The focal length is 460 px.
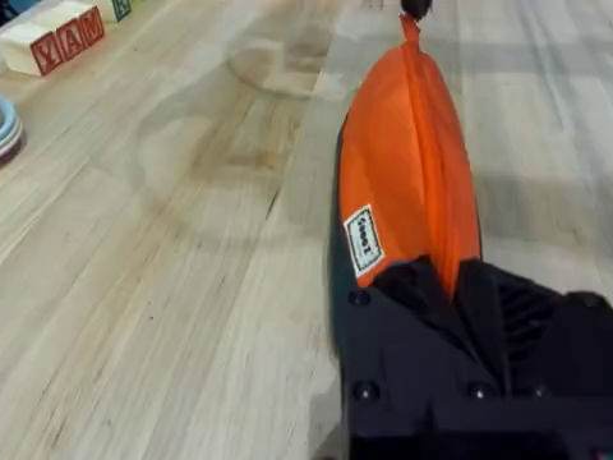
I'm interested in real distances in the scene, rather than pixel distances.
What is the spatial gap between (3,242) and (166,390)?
146 mm

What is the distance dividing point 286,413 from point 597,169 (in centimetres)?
31.3

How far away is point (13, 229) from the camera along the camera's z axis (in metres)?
0.295

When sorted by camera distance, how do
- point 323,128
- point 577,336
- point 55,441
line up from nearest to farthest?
point 577,336 < point 55,441 < point 323,128

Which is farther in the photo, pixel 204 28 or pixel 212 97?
pixel 204 28

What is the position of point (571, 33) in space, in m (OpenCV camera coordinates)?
(0.316, -0.234, 0.539)

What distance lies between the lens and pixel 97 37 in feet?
1.517

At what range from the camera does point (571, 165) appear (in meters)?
0.365

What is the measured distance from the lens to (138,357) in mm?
239

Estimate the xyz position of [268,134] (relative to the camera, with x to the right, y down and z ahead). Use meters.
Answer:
(-0.030, -0.076, 0.373)

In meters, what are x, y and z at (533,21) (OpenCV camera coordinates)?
(0.279, -0.257, 0.560)

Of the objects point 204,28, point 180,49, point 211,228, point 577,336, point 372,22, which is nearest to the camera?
point 577,336

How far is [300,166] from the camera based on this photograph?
34.8cm

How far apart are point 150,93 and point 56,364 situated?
249 mm

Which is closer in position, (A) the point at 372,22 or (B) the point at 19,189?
(B) the point at 19,189

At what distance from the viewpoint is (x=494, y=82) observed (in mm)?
451

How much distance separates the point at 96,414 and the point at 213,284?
0.285 feet

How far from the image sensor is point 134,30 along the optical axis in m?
0.486

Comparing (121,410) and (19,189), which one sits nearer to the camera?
(121,410)

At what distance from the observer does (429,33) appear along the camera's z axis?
1.700 feet

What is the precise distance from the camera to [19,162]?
337mm

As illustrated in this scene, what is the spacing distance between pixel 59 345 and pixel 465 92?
1.263 feet

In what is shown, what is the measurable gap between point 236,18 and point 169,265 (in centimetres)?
34.4
